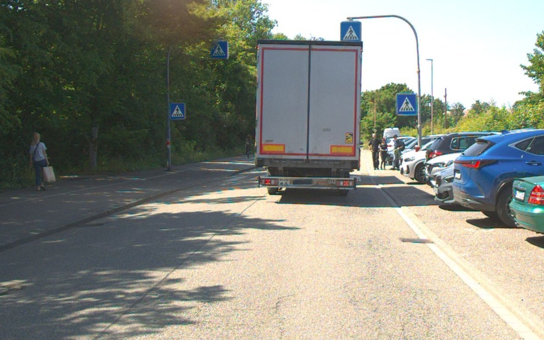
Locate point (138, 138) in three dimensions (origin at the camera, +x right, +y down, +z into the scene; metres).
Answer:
(-6.41, -1.47, 35.32)

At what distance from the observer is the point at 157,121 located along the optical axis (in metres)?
41.8

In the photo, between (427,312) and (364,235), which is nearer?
(427,312)

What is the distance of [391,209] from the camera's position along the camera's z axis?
54.2 ft

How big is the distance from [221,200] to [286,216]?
184 inches

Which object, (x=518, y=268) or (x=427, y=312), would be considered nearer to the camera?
(x=427, y=312)

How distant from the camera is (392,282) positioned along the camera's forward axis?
8.04 meters

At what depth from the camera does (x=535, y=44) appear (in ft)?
162

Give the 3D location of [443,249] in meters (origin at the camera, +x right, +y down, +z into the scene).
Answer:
(2.54, 1.12, 10.69)

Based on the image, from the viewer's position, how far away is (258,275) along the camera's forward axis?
830 centimetres

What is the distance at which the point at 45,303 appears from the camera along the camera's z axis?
23.0 ft

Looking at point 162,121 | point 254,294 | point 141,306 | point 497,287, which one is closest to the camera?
point 141,306

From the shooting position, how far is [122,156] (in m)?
33.9

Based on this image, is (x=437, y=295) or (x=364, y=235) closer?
(x=437, y=295)

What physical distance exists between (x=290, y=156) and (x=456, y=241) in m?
8.58

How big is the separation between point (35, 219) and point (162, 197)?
21.6 ft

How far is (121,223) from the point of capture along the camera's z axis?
14.2 m

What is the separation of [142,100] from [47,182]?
14.8 meters

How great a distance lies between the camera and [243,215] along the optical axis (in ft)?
48.0

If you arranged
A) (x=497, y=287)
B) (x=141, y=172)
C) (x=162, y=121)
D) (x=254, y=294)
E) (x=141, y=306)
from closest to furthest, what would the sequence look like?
(x=141, y=306)
(x=254, y=294)
(x=497, y=287)
(x=141, y=172)
(x=162, y=121)

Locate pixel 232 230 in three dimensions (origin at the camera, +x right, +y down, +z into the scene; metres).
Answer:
(-0.66, 0.96, 12.20)

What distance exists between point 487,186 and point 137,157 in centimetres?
2593

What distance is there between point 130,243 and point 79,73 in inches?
632
